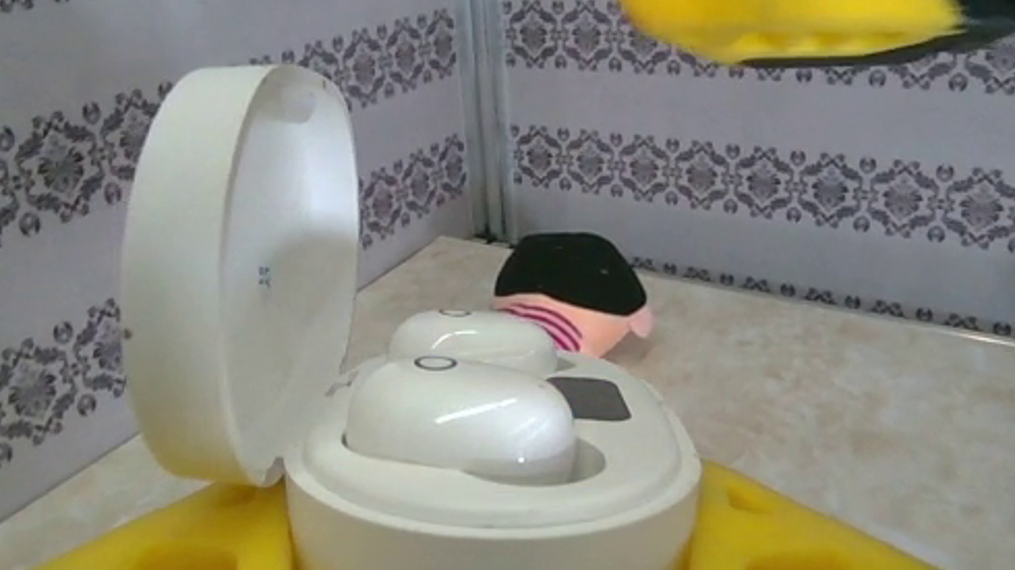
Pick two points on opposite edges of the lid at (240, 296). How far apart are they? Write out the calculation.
Real span ≈ 3.6 cm
Edges: (240, 67), (240, 481)
Span in pixels = 481 - 67 = 414 px
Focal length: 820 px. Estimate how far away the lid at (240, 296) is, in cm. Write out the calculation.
Distance from the camera = focal length * real span / span in pixels = 820 * 3.6 / 414 = 7.1 cm
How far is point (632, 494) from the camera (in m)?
0.07
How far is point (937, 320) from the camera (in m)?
0.72
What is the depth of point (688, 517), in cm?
7.0
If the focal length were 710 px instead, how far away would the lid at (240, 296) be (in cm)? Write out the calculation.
Distance from the camera = focal length * real span / span in pixels = 710 * 3.6 / 414 = 6.2 cm
